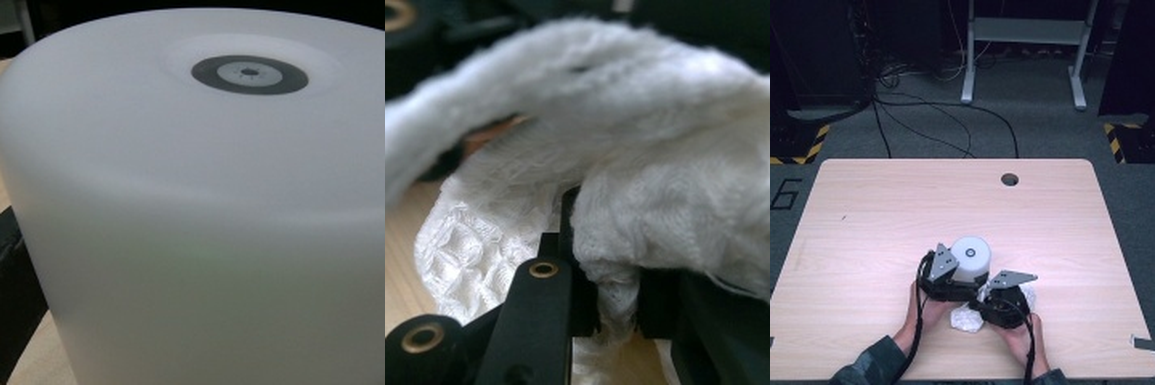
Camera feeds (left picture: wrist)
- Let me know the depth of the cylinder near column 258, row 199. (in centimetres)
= 3.0
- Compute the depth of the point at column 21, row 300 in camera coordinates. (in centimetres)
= 7.1
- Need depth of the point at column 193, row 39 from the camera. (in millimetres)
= 61
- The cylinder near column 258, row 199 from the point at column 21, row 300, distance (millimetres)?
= 61
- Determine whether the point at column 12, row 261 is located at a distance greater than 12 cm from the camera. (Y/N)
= N
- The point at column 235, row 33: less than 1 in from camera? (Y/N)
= N
